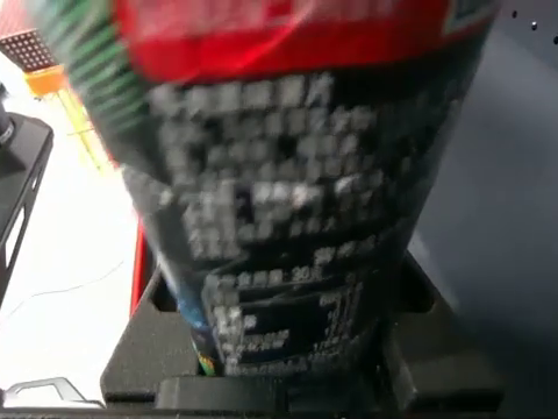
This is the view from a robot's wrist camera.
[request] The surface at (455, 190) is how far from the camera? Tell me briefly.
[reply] 237 mm from the camera.
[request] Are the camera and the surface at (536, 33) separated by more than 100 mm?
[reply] yes
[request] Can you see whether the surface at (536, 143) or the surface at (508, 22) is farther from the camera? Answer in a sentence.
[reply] The surface at (508, 22) is the more distant one.
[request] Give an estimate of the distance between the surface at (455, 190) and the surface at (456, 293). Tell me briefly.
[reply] About 73 mm.
